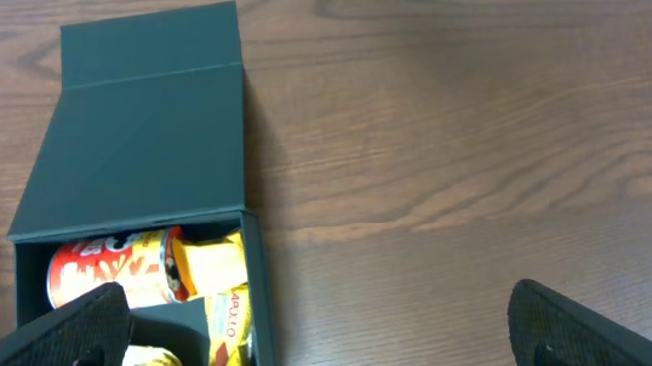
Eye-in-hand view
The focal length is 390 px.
Input: After mirroring the image left-to-right, which would appear higher, the lid or the yellow chocolate packet at (228,304)?
Output: the lid
Input: Nudging the lid sideways with fingers on its right side in the camera's view: toward the gripper or away from the gripper?
Output: away from the gripper
Input: From the camera's view, if the gripper moved a little rightward, would the space between it and the lid get smaller or larger?
Output: larger
Input: Suppose the wrist-camera picture is spun 180 degrees. Of the lid or the yellow chocolate packet at (228,304), which ends up closer to the image's bottom?
Output: the lid
